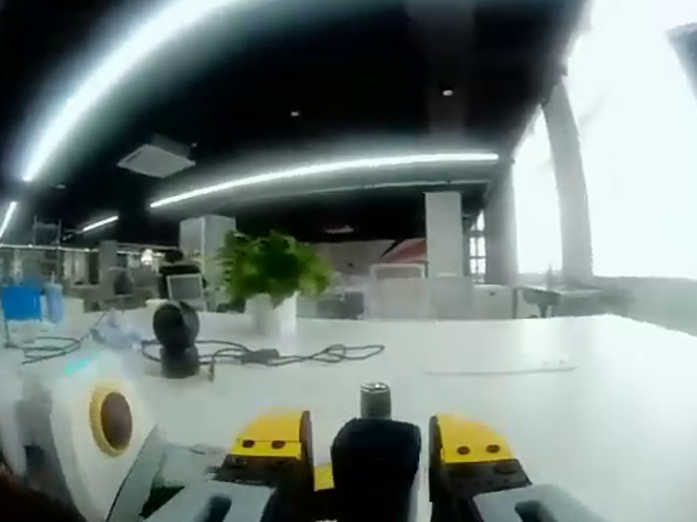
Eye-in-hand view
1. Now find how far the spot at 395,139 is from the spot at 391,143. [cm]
They're about 11.4 cm apart.
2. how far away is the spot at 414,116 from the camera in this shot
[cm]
Somewhere near 310.0 cm.
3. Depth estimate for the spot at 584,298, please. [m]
Looks like 1.340 m.
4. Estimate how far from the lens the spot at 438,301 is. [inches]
About 56.0 in from the camera.
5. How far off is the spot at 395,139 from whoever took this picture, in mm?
3619 mm.
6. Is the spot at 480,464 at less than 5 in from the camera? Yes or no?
Yes.
